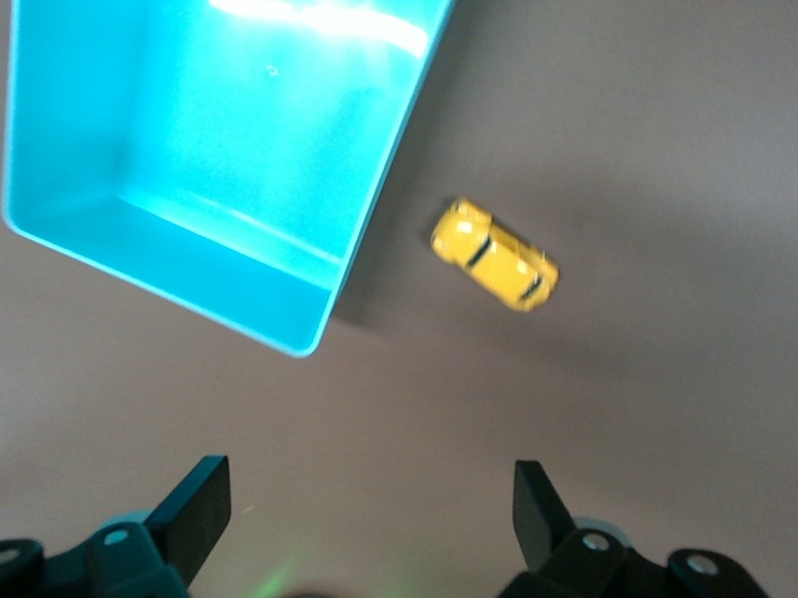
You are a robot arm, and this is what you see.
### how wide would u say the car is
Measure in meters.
0.045m

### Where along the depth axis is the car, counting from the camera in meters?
0.370m

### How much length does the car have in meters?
0.106m

